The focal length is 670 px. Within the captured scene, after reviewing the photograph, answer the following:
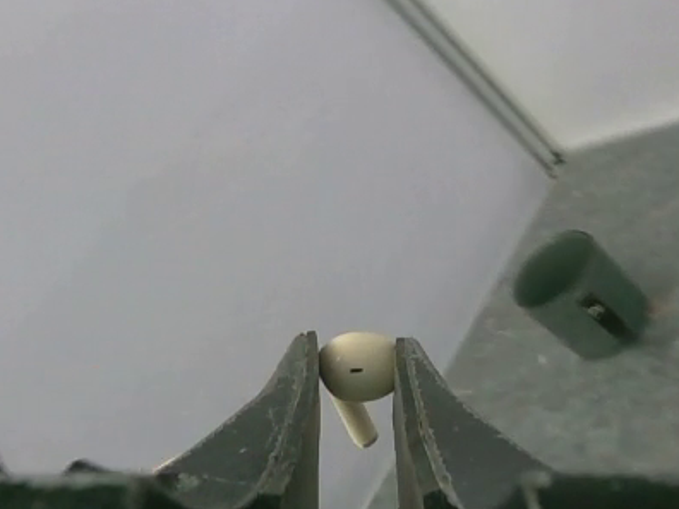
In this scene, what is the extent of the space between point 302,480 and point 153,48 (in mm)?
743

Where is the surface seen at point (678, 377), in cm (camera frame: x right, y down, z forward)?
(27.1, 9.9, 52.1)

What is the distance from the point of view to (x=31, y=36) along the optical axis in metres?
0.69

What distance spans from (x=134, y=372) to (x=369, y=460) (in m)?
0.29

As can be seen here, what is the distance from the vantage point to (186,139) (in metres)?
0.76

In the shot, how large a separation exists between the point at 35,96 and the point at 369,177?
15.25 inches

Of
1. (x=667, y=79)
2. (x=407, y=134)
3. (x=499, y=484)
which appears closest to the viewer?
(x=499, y=484)

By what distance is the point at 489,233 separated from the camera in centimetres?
92.9

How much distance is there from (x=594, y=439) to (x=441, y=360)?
0.28m

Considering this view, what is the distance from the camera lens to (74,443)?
2.255 feet

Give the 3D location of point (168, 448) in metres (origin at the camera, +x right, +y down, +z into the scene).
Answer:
(-0.177, 0.202, 0.705)

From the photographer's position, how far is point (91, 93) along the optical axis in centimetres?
71.5

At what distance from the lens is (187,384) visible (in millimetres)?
740

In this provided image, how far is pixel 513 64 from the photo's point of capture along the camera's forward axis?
87.8cm

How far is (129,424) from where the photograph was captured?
71.1 cm

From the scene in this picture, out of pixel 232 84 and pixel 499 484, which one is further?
pixel 232 84

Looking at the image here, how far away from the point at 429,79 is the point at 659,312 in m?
0.46

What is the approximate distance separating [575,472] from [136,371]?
449mm

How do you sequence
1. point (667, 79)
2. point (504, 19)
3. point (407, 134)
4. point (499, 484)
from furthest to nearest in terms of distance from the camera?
point (407, 134) > point (504, 19) > point (667, 79) > point (499, 484)

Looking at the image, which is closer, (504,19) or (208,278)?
(208,278)

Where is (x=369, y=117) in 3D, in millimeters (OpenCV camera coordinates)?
(39, -175, 858)

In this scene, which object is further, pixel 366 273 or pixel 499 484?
pixel 366 273

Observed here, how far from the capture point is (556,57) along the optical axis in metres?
0.82
